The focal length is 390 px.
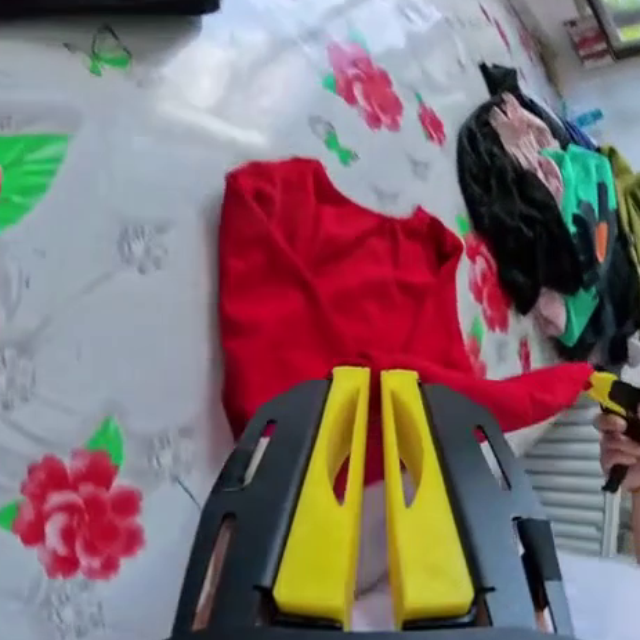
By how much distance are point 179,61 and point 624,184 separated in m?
1.113

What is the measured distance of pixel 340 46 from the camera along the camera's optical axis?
0.434 meters

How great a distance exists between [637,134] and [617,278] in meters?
1.495

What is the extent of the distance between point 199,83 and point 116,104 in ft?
0.258

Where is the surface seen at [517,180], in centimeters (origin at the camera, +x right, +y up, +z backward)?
(39.5, 30.0, -70.9)

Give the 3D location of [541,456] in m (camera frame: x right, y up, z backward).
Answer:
(1.377, -0.844, -2.065)

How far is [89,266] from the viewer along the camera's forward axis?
221 mm

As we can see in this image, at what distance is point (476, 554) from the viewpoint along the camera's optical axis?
2.36 inches

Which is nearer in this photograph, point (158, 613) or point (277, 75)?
point (158, 613)

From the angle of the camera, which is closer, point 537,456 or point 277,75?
point 277,75

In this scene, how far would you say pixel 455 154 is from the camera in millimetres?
609

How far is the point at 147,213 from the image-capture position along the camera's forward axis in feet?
0.827

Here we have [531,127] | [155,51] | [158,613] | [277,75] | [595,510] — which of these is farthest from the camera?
[595,510]

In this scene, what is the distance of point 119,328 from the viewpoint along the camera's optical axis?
0.230 m

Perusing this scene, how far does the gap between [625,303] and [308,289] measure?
3.096 ft

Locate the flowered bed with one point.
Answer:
[129,151]

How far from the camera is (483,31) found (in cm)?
93.9

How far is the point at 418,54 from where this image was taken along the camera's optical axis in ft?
1.909
